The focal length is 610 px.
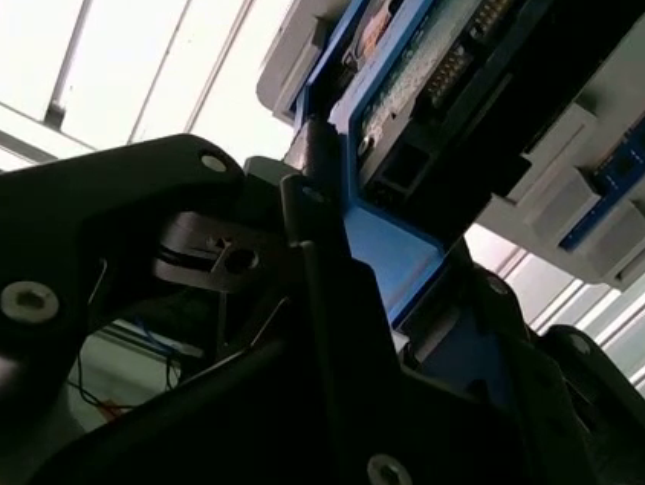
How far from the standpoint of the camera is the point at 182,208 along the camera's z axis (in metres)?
0.10

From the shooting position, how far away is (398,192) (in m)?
0.12

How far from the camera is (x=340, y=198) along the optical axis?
124 millimetres

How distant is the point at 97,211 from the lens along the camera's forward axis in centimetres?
8.6

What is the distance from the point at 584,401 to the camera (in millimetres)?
108

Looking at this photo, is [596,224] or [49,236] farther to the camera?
[596,224]

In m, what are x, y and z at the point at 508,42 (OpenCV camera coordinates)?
(0.033, -0.036, 0.107)

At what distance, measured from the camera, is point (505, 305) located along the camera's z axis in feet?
0.38

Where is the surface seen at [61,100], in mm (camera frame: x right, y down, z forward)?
(-124, -68, 286)

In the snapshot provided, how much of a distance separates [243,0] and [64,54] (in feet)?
0.29

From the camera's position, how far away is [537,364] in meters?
0.10

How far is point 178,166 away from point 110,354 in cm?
130.4

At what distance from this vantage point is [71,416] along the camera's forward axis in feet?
0.23

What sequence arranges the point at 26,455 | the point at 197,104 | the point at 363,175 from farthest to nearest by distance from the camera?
the point at 197,104 > the point at 363,175 > the point at 26,455

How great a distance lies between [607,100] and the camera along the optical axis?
262 millimetres

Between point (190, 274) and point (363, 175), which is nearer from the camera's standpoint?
point (190, 274)

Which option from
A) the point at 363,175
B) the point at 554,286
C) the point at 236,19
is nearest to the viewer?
the point at 363,175

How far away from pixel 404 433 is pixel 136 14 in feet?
0.80

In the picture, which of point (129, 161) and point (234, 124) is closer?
point (129, 161)

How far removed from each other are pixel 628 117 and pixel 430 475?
248mm

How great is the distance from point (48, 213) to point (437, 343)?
7.8 cm

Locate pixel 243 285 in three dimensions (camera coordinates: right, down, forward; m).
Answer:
(-0.014, 0.008, 0.110)
